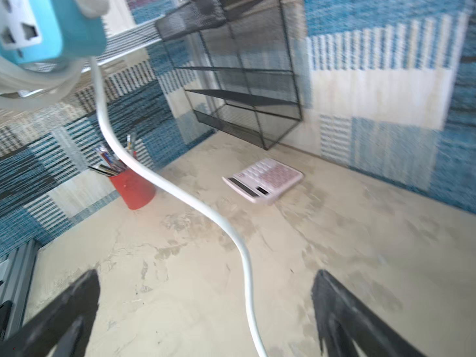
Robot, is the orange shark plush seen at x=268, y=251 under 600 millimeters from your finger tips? Can't see any orange shark plush.
300 millimeters forward along the gripper axis — would that still leave it short of the pink calculator seen at x=264, y=180? Yes.
